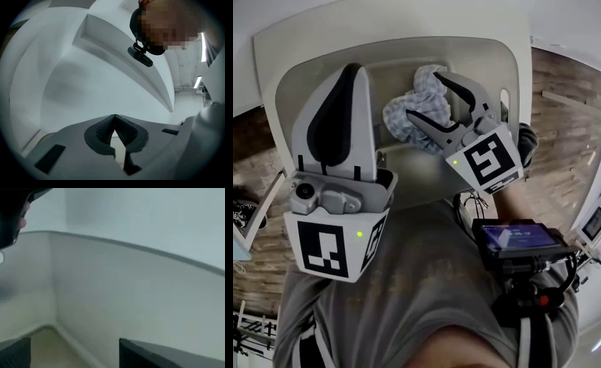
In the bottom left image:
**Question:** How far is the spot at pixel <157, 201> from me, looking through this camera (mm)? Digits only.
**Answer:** 261

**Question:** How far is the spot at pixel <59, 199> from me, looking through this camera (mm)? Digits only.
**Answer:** 378

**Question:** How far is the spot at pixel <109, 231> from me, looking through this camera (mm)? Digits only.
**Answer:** 362

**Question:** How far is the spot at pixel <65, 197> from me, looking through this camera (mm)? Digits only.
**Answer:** 396

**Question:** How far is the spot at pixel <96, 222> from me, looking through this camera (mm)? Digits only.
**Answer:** 375

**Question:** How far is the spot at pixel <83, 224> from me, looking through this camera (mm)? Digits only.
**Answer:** 410

